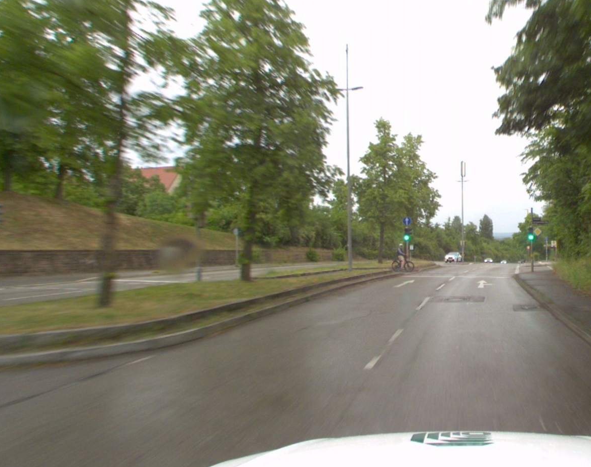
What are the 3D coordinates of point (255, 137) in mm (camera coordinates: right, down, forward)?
(-1029, -2944, 16407)

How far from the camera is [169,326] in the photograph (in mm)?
9259

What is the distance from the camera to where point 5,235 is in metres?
29.9

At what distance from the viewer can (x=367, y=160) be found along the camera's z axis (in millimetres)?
36368

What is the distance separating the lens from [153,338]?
8.42 m

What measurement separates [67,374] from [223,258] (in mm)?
35771

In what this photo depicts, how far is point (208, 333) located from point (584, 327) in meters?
6.48

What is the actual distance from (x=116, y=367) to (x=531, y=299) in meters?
10.1

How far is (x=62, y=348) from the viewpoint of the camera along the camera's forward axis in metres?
7.76

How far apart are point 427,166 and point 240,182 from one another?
28226 mm

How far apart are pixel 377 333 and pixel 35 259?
75.4ft

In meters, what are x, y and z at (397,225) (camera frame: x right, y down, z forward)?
(8.75, -0.72, 41.19)

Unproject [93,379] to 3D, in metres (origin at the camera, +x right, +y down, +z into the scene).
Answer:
(-2.10, 1.62, 6.35)

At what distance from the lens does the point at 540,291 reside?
13433 millimetres

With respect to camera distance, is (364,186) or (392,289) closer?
(392,289)

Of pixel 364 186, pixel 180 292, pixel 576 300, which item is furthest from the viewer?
pixel 364 186

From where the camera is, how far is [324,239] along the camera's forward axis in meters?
63.1

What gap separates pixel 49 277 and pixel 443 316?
22690mm

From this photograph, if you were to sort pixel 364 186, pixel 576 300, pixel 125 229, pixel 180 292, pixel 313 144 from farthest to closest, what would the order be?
pixel 125 229 → pixel 364 186 → pixel 313 144 → pixel 180 292 → pixel 576 300

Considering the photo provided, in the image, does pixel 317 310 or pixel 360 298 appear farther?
pixel 360 298

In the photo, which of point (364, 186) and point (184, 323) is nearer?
point (184, 323)

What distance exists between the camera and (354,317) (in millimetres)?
10692

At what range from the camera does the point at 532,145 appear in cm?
2090
